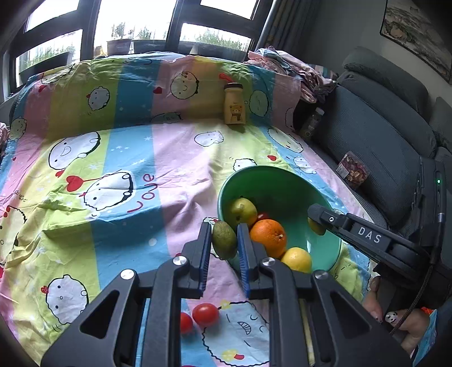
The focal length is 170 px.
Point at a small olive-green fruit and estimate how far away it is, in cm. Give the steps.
Position in the image: (224, 244)
Edges: (224, 221), (224, 260)
Size in the image = 260 - 221 = 39 px
True size: about 2.8 cm
Distance = focal length * true size / size in the image = 170 * 2.8 / 39 = 12.2 cm
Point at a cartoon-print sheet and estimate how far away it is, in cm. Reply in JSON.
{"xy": [113, 220], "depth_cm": 20.3}
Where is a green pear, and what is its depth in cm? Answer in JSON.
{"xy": [241, 210], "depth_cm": 24.1}
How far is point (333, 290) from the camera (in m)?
0.055
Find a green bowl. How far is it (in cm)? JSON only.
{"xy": [325, 254], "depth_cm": 22.4}
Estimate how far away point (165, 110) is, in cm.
46.7
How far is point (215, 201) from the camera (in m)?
0.310
